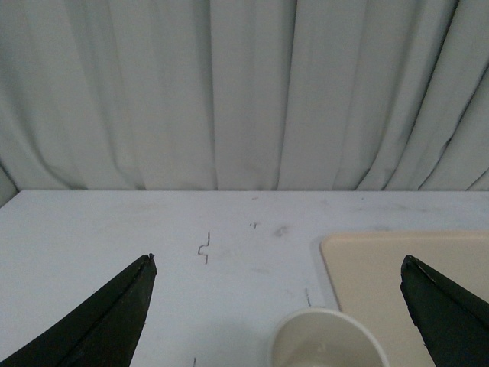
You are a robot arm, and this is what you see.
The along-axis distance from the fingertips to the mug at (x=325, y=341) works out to 0.103 meters.
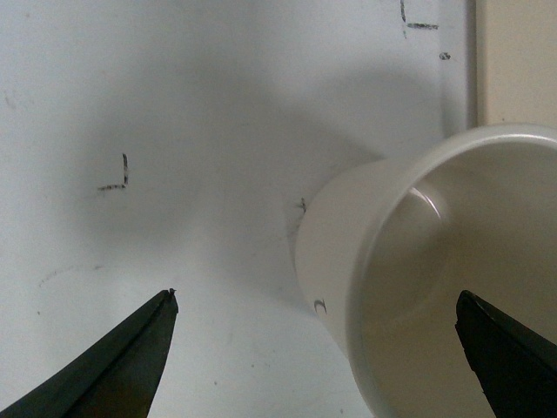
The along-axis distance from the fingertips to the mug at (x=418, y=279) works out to 0.059 meters.
